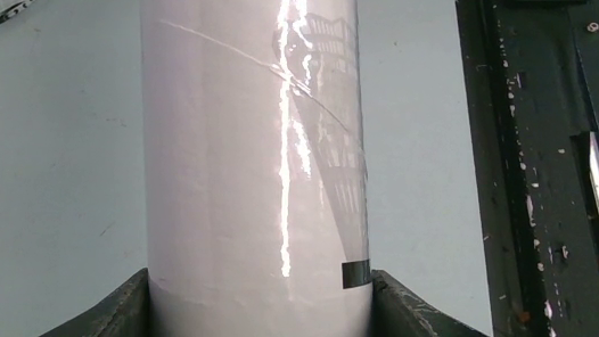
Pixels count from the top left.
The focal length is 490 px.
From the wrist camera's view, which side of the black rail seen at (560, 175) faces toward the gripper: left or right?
left
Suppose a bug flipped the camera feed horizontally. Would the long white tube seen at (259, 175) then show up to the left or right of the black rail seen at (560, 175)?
right
